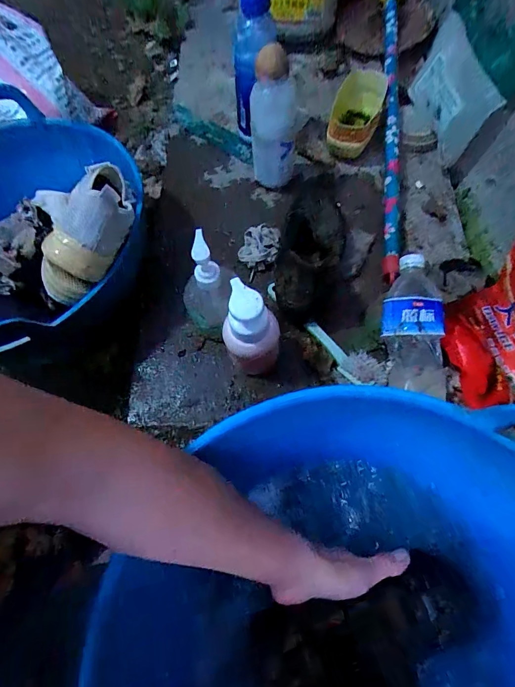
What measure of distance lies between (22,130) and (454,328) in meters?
0.753

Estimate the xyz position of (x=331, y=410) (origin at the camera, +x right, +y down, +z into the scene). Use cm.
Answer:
(6.6, 6.0, 32.5)

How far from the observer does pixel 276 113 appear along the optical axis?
542 millimetres

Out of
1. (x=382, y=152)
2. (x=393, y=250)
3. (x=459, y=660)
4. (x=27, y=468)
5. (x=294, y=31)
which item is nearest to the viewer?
(x=27, y=468)

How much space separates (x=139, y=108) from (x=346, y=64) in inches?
18.66

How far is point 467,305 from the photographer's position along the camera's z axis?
1.660 ft

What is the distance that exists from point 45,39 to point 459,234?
835 millimetres

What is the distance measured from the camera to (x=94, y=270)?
43.2 cm

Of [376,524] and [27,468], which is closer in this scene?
[27,468]

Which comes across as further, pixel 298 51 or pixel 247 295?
pixel 298 51

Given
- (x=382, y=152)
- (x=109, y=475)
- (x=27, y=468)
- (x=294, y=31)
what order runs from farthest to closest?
(x=294, y=31) > (x=382, y=152) > (x=109, y=475) > (x=27, y=468)

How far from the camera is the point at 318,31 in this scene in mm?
753

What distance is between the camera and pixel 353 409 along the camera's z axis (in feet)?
1.061

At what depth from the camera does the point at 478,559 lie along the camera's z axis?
35.8 centimetres

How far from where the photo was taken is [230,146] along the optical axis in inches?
26.25

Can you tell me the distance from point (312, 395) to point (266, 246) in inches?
12.30

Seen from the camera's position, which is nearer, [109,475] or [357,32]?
[109,475]

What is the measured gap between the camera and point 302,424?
1.096ft

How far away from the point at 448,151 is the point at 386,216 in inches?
6.97

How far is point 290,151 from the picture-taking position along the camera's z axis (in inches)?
22.79

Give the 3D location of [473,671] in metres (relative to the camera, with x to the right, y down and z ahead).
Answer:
(0.203, 0.307, 0.343)

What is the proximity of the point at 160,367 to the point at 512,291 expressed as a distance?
1.593ft

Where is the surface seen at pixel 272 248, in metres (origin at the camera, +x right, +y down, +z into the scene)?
(0.022, -0.140, 0.542)
